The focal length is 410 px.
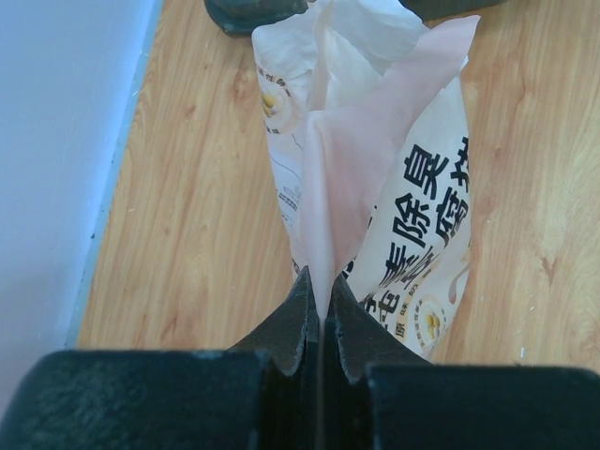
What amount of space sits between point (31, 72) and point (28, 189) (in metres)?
0.128

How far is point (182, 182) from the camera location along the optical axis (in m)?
0.493

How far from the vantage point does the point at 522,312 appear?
1.092 ft

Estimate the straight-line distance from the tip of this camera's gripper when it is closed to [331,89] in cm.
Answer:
6.7

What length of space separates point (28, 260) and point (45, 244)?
2.6 cm

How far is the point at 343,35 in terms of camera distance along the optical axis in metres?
0.156

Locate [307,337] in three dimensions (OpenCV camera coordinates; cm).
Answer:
(0.2, 2.4, 8.6)

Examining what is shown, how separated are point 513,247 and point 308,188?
298 mm

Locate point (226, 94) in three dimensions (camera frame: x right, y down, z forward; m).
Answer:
(-0.086, -0.155, 0.487)

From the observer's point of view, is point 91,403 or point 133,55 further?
point 133,55

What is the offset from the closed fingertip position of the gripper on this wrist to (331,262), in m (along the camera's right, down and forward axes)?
(0.000, -0.009, -0.040)

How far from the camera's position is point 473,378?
0.032 m

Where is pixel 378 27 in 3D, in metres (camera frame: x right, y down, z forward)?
(0.032, -0.080, 0.162)

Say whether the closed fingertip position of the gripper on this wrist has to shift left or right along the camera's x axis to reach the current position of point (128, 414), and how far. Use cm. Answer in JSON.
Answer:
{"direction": "left", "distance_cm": 2.1}

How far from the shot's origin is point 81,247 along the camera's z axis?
54.8cm

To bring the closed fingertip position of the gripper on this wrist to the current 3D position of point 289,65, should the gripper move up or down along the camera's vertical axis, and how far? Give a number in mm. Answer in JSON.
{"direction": "up", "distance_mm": 85}

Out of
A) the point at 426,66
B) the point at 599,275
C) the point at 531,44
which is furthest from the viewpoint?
the point at 531,44

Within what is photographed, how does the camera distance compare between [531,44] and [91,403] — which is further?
[531,44]

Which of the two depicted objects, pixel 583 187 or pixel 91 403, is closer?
pixel 91 403

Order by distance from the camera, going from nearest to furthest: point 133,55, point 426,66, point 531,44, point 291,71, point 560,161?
point 426,66 → point 291,71 → point 560,161 → point 531,44 → point 133,55

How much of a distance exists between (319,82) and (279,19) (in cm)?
29.1

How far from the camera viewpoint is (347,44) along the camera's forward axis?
0.153 meters

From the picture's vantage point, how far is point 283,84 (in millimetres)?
170

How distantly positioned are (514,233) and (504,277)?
1.56 inches

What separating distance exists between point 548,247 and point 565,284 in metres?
0.033

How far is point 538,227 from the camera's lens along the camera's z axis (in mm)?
338

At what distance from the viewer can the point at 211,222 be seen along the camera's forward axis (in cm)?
46.9
